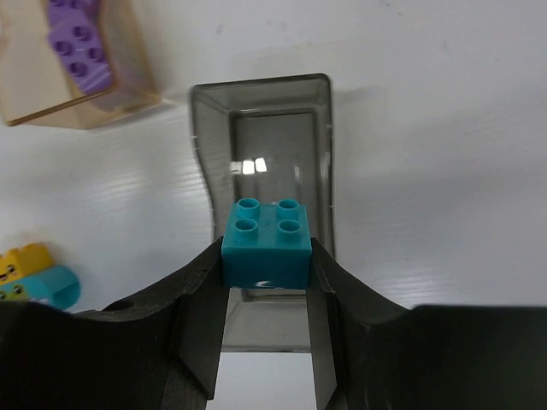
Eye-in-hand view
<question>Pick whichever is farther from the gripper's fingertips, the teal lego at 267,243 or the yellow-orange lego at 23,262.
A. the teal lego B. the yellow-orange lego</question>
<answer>B</answer>
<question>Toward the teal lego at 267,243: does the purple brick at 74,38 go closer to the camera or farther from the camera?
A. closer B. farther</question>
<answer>A</answer>
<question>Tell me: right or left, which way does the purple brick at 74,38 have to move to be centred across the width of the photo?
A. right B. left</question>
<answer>A</answer>
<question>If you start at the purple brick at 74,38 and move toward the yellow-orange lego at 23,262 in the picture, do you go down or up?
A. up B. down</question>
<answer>B</answer>
